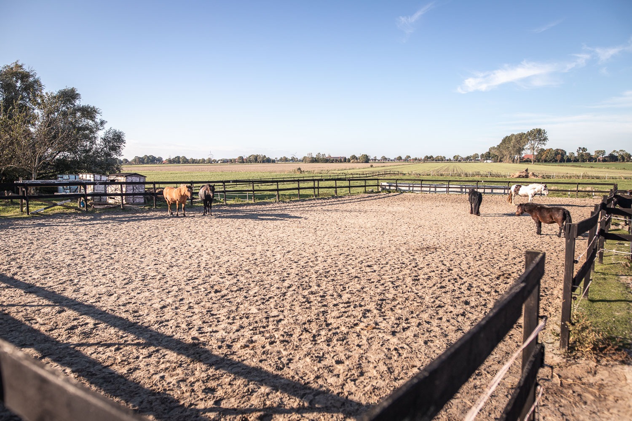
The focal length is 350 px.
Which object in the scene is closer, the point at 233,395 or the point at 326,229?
the point at 233,395

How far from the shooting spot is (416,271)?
6.26 meters

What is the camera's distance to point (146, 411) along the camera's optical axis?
2664mm

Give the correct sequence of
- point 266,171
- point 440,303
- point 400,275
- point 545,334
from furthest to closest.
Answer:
point 266,171
point 400,275
point 440,303
point 545,334

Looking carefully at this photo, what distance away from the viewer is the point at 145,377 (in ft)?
10.2

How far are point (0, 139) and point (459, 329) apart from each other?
68.4ft

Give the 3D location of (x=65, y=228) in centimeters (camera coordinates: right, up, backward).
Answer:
(-758, -55, -1044)

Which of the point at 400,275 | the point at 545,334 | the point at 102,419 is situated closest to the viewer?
the point at 102,419

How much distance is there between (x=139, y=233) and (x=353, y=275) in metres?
7.02

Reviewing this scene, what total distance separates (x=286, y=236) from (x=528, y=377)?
796cm

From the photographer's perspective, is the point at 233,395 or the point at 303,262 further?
the point at 303,262

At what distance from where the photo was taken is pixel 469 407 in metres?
2.75

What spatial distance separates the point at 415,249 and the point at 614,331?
14.4 feet

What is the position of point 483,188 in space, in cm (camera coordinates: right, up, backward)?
(1130, 146, -2331)

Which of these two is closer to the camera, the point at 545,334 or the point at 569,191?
the point at 545,334

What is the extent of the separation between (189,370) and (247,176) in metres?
50.0

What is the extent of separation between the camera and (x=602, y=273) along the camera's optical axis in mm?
5762

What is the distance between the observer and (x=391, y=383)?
9.89ft

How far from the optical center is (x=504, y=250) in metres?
7.84

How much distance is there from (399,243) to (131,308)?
6090 millimetres

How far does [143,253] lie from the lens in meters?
7.63

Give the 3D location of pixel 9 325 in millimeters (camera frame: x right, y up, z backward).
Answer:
(-3591, -1350, -4047)

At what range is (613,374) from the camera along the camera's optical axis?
9.89ft
